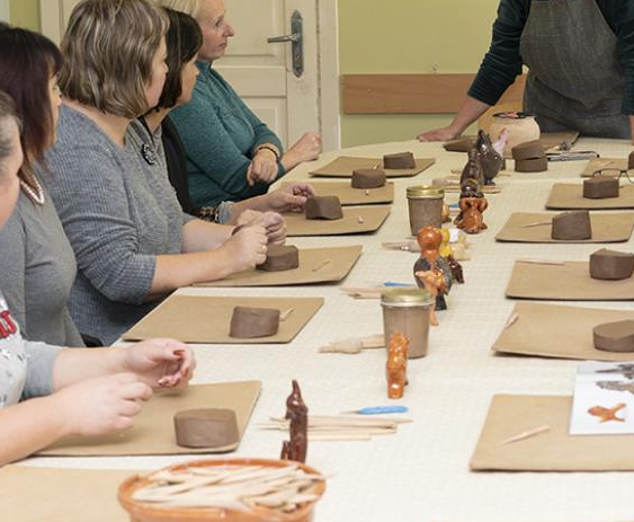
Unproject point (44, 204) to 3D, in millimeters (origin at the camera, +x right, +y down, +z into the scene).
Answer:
(-512, -105, 2774)

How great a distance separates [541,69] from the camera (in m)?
5.11

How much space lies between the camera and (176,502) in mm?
1481

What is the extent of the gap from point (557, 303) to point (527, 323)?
18cm

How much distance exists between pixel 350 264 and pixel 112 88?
24.8 inches

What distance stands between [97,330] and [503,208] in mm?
1136

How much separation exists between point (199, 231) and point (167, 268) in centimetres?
59

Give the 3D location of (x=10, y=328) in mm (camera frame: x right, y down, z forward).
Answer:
(-458, 102, 2202)

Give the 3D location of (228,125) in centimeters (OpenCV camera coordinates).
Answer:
(-28, -43, 470)

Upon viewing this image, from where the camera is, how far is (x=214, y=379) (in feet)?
7.45

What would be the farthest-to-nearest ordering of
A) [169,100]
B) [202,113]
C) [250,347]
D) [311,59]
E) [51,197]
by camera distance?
[311,59]
[202,113]
[169,100]
[51,197]
[250,347]

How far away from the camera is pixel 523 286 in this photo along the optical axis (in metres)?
2.79

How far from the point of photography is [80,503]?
1713 millimetres

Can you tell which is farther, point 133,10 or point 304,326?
point 133,10

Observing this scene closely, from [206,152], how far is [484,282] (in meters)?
1.84

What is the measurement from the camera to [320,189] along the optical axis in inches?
162

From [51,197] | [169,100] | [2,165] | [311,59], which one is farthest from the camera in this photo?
[311,59]

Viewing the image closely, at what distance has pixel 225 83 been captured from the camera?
16.0 feet

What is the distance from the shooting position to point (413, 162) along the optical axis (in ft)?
14.4

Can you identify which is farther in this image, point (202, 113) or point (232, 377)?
point (202, 113)

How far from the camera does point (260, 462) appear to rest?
1.60 m

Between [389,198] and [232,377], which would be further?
[389,198]

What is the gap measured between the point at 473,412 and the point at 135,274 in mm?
1192
